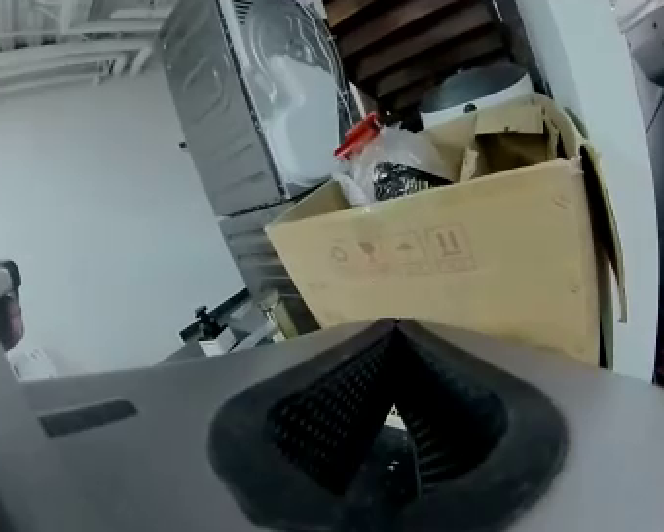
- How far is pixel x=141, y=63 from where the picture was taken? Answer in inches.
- Pixel x=141, y=63 sits about 75.9 inches away.
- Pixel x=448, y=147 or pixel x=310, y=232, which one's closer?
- That's pixel x=310, y=232.
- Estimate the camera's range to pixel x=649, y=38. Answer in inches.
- 9.5 inches from the camera.
